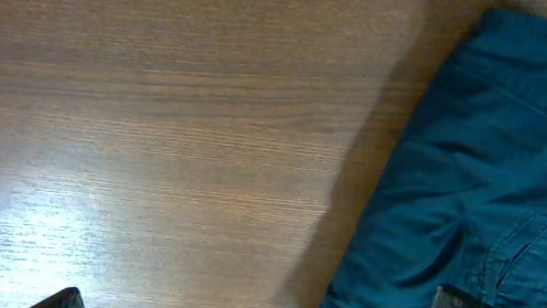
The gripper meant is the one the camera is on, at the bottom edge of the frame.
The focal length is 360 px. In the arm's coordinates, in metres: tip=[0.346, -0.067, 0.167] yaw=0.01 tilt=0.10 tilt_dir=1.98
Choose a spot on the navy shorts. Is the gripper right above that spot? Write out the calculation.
Navy shorts: pixel (486, 219)
Spot straight below the gripper: (269, 139)
Offset right in the picture ≈ 0.153 m
Offset up in the picture ≈ -0.046 m
Picture right, in the arm's axes = (cos(yaw), sin(yaw)) = (cos(0.01), sin(0.01)) = (1.000, 0.010)
Picture up, in the arm's axes = (-sin(yaw), cos(yaw)) = (-0.010, 1.000)
Move = offset right × picture right + offset up × picture up = 0.153 × (1.000, 0.010) + (-0.046) × (-0.010, 1.000) = (0.153, -0.044) m
Goal = tip + move = (0.346, -0.067) + (0.153, -0.044) = (0.499, -0.111) m
Distance to move = √(0.153² + (-0.044)²) = 0.159 m
Lined up (within 0.02 m)? 0.159 ≥ 0.02, so no
